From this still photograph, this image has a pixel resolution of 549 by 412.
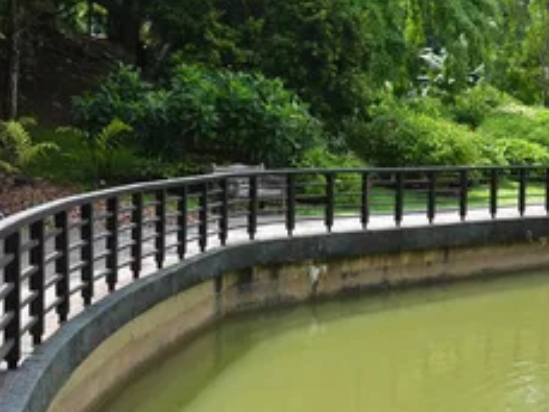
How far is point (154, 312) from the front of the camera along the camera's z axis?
11500 millimetres

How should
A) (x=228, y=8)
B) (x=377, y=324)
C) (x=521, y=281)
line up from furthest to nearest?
(x=228, y=8), (x=521, y=281), (x=377, y=324)

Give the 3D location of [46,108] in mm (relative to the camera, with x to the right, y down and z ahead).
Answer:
(-5682, -2421, 29247)

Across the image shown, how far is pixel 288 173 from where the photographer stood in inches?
626

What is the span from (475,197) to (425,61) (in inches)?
444

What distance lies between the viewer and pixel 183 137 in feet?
70.0

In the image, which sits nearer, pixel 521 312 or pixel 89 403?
pixel 89 403

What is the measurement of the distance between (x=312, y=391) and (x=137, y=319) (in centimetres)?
178

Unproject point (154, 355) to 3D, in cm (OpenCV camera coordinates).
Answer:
(-118, 148, 1159)

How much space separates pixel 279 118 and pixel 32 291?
42.7 feet

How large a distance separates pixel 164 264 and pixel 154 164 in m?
9.01

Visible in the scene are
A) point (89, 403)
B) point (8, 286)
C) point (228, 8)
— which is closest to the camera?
point (8, 286)

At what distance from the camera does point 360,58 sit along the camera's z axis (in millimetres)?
26696

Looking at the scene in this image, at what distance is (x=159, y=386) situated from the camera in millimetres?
10756

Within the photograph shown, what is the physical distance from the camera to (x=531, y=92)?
147 feet

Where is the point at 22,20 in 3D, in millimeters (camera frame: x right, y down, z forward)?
(-5463, -4031, 25445)

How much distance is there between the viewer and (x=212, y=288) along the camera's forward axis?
13688 millimetres

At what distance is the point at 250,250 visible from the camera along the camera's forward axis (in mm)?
14619

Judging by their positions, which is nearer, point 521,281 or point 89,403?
point 89,403

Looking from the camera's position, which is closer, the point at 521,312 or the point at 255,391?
the point at 255,391

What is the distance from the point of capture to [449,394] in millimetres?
11154

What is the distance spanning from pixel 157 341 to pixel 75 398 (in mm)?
2894

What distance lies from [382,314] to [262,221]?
2798 mm
